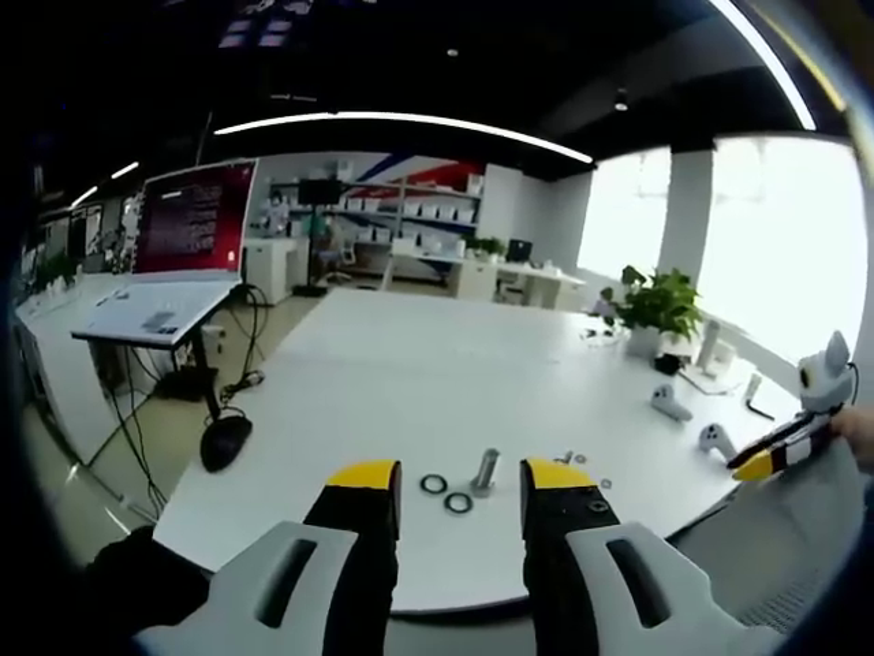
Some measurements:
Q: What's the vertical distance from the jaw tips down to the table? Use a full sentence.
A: To bring its tips level with the table, the hand must descend 217 mm.
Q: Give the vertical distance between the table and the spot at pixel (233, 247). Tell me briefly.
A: The spot at pixel (233, 247) is 252 mm above the table.
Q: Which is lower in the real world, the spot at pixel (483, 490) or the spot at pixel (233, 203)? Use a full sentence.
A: Of the spot at pixel (483, 490) and the spot at pixel (233, 203), the spot at pixel (483, 490) is lower.
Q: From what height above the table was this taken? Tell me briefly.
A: The camera is 308 mm above the table.
